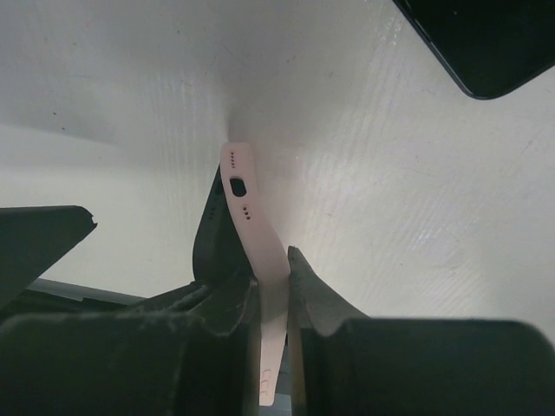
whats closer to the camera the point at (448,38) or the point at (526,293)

point at (448,38)

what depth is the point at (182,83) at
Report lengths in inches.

5

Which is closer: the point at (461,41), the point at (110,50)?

point at (461,41)

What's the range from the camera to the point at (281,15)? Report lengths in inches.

5

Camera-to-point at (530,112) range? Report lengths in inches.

5

